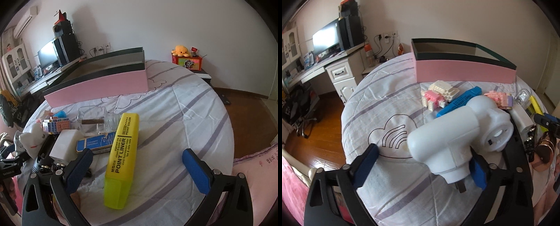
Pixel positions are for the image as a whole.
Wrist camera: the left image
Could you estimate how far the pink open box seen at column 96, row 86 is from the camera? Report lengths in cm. 19.8 centimeters.
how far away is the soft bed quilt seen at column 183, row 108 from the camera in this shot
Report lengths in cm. 15.4 centimeters.
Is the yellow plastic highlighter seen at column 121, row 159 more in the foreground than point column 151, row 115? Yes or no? Yes.
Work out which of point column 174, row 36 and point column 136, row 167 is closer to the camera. Point column 136, row 167.
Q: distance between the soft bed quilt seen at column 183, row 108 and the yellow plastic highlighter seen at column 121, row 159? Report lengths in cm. 11.8 centimeters.
